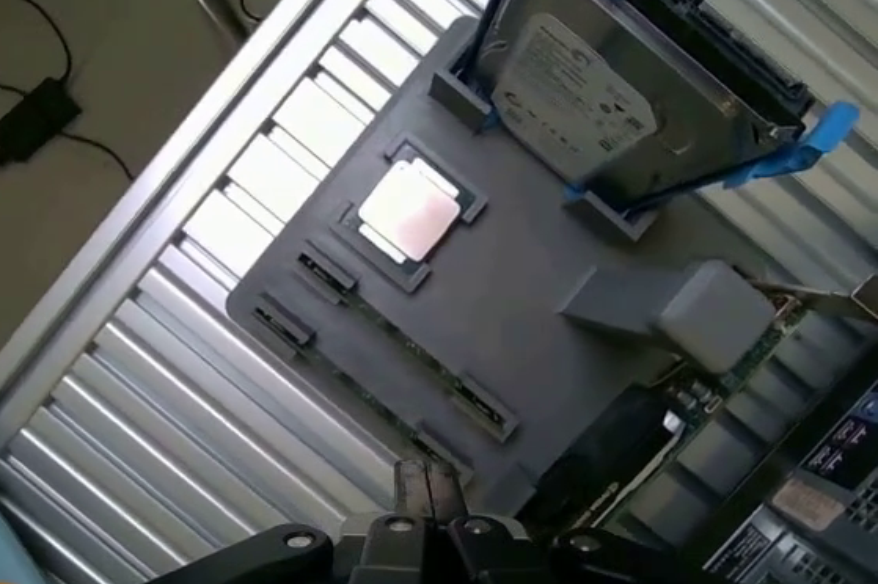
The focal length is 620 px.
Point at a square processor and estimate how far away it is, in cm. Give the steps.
Location: (412, 206)
Endpoints: (383, 244), (439, 172)
Span in pixels = sqrt((439 - 383)**2 + (244 - 172)**2) = 91 px
Physical span ~ 4.7 cm
Depth = focal length * physical span / span in pixels = 620 * 4.7 / 91 = 32.0 cm
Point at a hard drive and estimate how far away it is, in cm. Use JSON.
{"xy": [635, 91], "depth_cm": 20.9}
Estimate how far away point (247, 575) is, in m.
0.093
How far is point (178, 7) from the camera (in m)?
1.199
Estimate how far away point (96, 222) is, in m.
1.228
